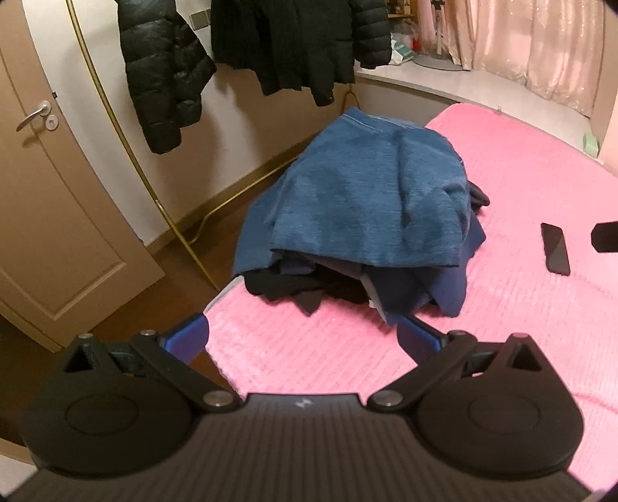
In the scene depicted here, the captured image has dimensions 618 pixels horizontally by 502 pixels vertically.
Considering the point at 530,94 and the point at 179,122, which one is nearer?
the point at 179,122

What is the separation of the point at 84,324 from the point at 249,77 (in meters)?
1.571

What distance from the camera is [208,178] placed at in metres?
1.504

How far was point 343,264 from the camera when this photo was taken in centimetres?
46.8

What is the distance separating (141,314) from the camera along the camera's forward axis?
1.223 meters

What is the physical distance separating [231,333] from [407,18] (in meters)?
2.316

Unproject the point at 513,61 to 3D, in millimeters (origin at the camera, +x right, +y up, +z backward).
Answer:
(1420, 1280, -1272)

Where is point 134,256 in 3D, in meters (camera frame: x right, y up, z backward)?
(-0.808, -0.034, -1.209)

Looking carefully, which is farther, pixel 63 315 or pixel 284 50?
pixel 63 315

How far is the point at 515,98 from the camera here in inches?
46.49

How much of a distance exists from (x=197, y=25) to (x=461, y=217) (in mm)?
1363

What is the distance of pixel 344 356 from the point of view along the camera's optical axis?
0.493 meters

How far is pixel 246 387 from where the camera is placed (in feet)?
1.555

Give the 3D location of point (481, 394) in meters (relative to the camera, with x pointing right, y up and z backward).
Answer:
(0.043, -0.035, -0.054)

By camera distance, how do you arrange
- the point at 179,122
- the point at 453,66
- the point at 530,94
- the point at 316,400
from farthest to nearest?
the point at 453,66 > the point at 530,94 > the point at 179,122 > the point at 316,400

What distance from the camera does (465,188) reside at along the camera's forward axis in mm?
336

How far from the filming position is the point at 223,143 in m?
1.453

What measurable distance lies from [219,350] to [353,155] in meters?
0.435

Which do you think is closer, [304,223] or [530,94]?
[304,223]

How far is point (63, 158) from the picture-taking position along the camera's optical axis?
2.569 ft

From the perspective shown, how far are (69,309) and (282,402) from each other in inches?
61.00

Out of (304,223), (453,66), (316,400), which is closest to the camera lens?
(316,400)

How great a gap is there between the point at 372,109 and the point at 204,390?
200.6 cm
